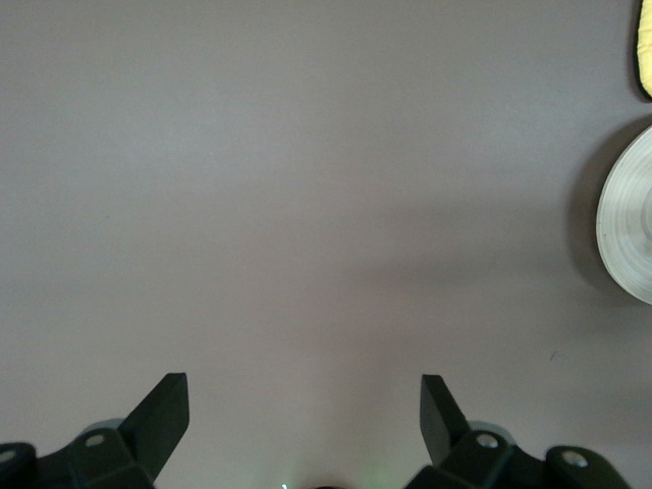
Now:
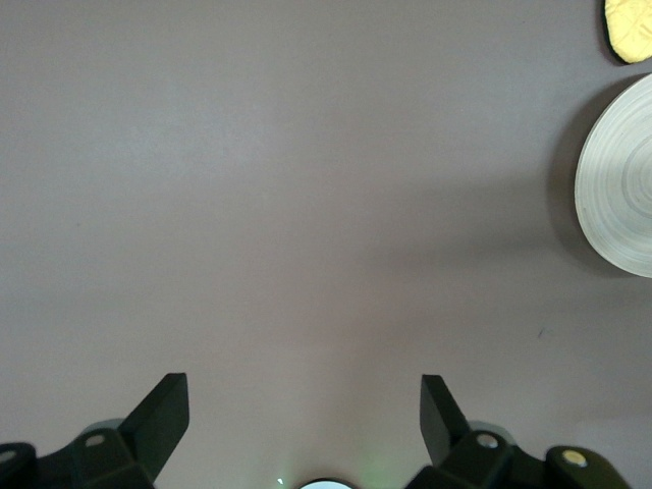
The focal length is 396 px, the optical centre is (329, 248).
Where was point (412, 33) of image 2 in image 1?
[450, 55]
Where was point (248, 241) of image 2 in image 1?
[273, 245]
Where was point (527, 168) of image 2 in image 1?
[551, 193]
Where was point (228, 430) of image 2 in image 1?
[237, 431]
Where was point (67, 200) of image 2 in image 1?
[99, 191]
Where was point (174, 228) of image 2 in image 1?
[202, 227]
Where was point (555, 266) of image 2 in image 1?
[571, 290]
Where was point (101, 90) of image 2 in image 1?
[143, 86]
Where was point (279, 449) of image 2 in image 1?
[286, 453]
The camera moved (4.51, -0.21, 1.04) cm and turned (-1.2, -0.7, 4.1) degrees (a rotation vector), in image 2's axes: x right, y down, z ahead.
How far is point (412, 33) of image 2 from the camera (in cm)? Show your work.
In image 1: (450, 55)
Lens distortion: small
Without the rotation = (450, 55) rotated by (1.2, 0.7, -4.1) degrees = (442, 35)
Disparity in x = 442 - 412 = 30 px
Pixels from centre = 442 - 329 = 113 px
Depth = (focal length · move right - pixels from centre · move ahead) / disparity = (396 · 4.51 - 113 · 1.04) / 30 = (1785.96 - 117.52) / 30 = 1668.44 / 30 = 55.6 cm
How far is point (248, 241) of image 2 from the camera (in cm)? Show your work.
In image 1: (273, 245)
Lens distortion: small
Without the rotation = (273, 245) rotated by (1.2, 0.7, -4.1) degrees = (278, 241)
Disparity in x = 278 - 248 = 30 px
Pixels from centre = 278 - 329 = -51 px
Depth = (focal length · move right - pixels from centre · move ahead) / disparity = (396 · 4.51 - (-51) · 1.04) / 30 = (1785.96 - (-53.04)) / 30 = 1839 / 30 = 61.3 cm
